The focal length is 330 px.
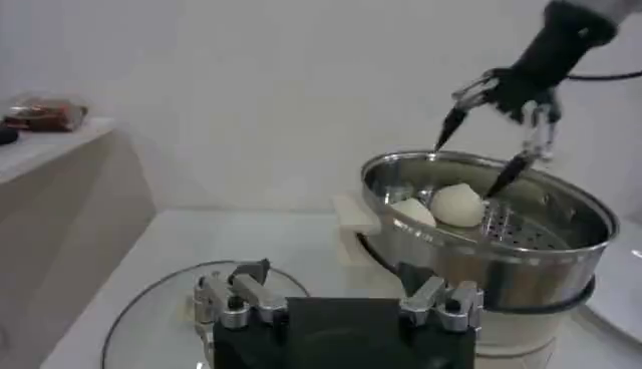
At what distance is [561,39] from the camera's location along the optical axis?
0.310m

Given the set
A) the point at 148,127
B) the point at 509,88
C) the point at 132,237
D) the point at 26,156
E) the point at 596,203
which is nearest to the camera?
the point at 509,88

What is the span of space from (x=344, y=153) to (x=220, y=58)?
31.7 cm

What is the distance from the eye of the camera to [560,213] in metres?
0.453

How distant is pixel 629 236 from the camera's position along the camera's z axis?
0.738 metres

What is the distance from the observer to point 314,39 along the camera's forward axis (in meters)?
0.626

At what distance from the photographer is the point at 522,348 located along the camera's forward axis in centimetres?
35.7

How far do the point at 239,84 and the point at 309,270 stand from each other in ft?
1.264

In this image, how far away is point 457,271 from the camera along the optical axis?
317mm

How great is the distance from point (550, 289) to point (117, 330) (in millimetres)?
524

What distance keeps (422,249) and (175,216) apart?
597 mm

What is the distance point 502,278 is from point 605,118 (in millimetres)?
660

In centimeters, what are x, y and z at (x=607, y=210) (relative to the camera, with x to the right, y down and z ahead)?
(33.0, 2.9, 37.6)

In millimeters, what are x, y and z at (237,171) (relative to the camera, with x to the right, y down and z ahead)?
(-182, -29, 739)

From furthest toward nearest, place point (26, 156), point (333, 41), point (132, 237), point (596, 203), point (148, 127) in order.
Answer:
point (132, 237)
point (148, 127)
point (333, 41)
point (26, 156)
point (596, 203)

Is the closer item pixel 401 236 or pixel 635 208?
pixel 401 236

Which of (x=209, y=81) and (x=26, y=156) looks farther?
(x=209, y=81)

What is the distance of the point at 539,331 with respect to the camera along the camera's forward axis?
0.347 metres

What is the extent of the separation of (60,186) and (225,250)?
433mm

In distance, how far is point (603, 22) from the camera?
293mm

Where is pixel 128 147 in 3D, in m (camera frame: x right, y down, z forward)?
(-0.408, -0.080, 0.707)

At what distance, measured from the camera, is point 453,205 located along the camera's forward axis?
1.532 feet
